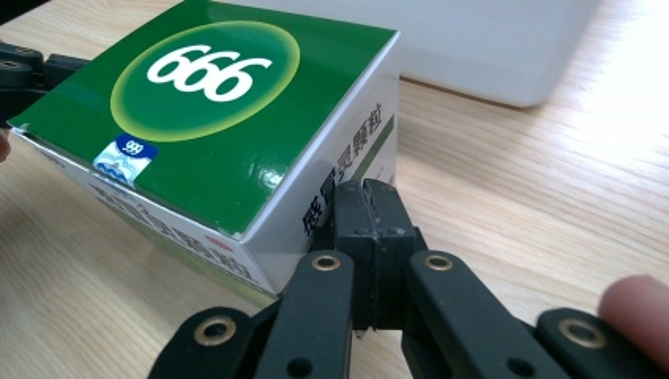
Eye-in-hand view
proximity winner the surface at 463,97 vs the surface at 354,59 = surface at 354,59
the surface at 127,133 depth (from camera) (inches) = 3
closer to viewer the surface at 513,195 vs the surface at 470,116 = surface at 513,195
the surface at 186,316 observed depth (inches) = 5
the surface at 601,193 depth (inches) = 6
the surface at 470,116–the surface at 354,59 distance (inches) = 5
